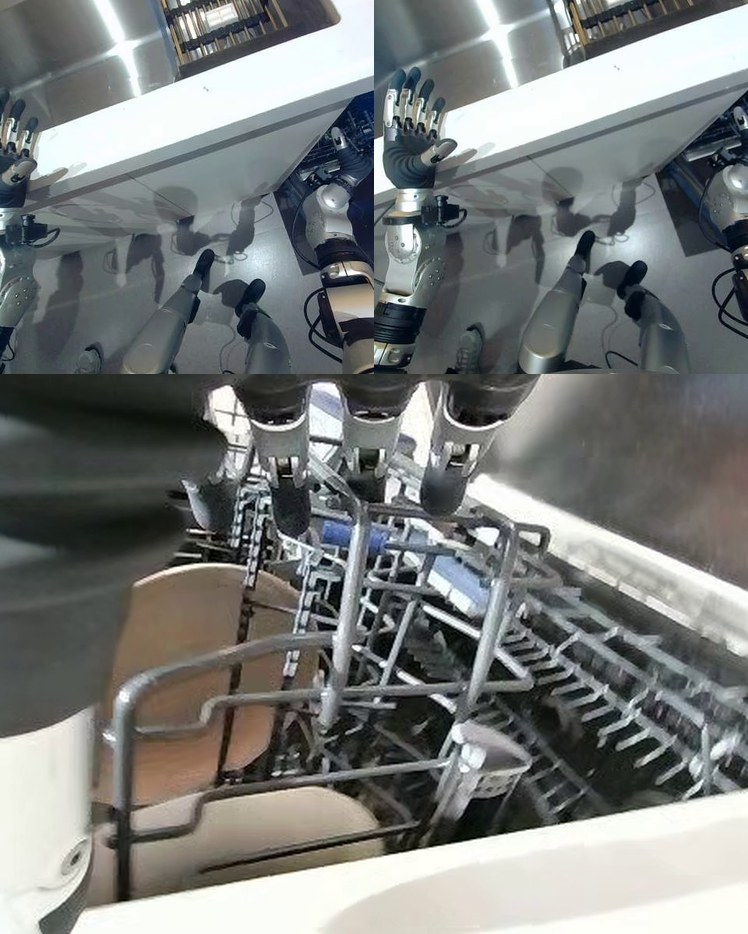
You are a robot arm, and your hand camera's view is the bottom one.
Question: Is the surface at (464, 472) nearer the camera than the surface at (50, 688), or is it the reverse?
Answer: surface at (50, 688)

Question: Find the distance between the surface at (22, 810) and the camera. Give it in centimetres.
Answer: 6.8

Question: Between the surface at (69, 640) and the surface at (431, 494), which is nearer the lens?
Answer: surface at (69, 640)

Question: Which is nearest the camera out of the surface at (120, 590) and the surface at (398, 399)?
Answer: surface at (120, 590)

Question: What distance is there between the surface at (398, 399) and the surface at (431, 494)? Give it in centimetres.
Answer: 5.0

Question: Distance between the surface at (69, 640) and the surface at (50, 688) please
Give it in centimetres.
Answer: 0.7

